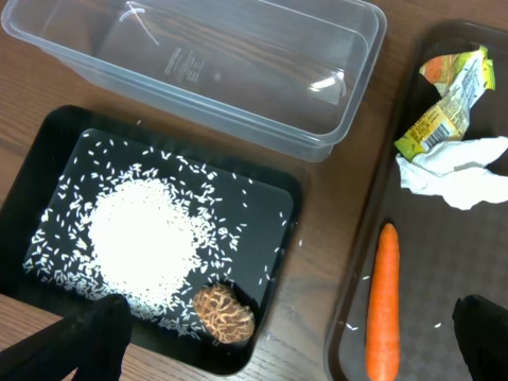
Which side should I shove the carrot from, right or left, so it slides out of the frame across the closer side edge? left
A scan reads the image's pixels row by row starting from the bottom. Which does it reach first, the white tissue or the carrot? the carrot
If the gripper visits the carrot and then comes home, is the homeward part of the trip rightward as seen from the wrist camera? no
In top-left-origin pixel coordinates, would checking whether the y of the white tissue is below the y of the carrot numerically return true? yes
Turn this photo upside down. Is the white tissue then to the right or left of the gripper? left
